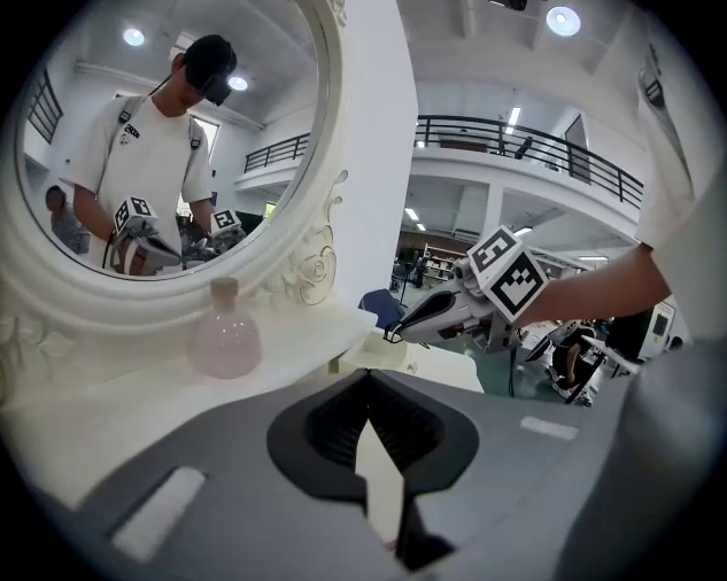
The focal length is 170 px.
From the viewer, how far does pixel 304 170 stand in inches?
10.13

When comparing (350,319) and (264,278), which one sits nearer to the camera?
(264,278)

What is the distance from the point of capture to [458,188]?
2.74 m

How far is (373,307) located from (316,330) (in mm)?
462

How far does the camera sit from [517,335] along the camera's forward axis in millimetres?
178

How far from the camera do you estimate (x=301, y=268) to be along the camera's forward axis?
0.30 meters

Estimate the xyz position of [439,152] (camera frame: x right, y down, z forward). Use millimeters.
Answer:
(1256, -2317, 2289)

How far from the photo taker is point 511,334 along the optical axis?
0.17 meters

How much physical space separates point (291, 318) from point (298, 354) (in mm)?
103

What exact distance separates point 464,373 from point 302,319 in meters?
0.39

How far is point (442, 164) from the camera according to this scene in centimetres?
235.5

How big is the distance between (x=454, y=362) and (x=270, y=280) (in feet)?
1.49

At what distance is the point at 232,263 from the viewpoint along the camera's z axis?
0.630ft

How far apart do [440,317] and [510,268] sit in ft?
0.33

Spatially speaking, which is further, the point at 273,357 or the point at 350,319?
the point at 350,319

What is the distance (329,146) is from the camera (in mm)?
245

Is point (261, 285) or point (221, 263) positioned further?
point (261, 285)

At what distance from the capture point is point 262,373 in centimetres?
17.2

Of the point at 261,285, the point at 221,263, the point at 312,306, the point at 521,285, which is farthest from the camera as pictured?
the point at 312,306

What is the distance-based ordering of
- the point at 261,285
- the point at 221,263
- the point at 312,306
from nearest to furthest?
the point at 221,263
the point at 261,285
the point at 312,306

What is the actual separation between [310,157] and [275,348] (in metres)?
0.32

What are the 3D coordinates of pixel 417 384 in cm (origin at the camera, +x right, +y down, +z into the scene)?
(2.9, 5.0, 8.4)

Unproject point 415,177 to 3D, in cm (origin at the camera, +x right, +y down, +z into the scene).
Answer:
(92.3, -204.1, 271.7)
